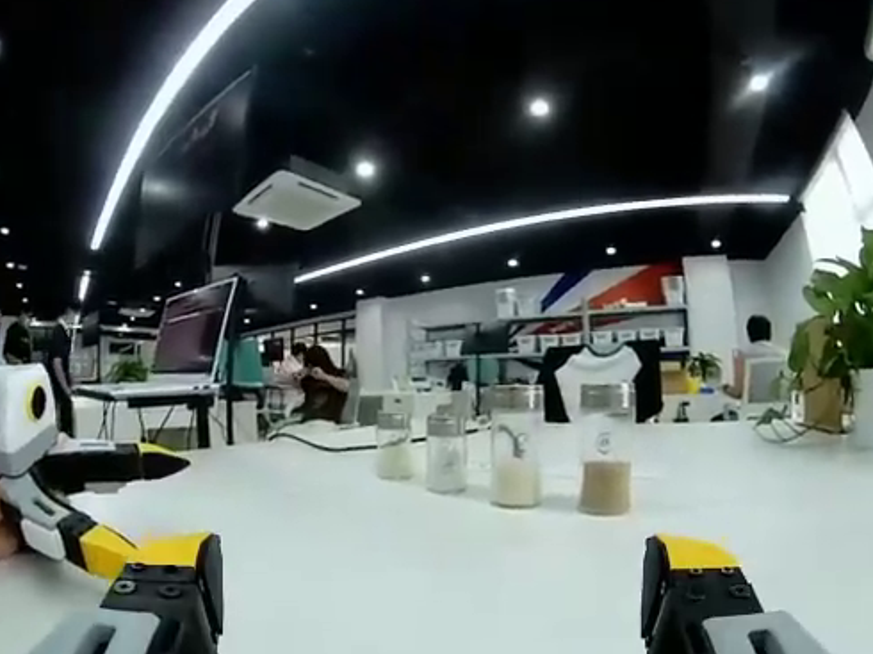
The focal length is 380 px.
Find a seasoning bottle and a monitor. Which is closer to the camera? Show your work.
Seasoning bottle: at (517, 403), depth ≈ 35.3 cm
Monitor: at (193, 327), depth ≈ 76.5 cm
Comparison: 35.3 < 76.5
Closer: seasoning bottle
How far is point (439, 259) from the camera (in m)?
5.575
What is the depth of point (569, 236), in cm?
475.2
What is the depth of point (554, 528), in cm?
29.3
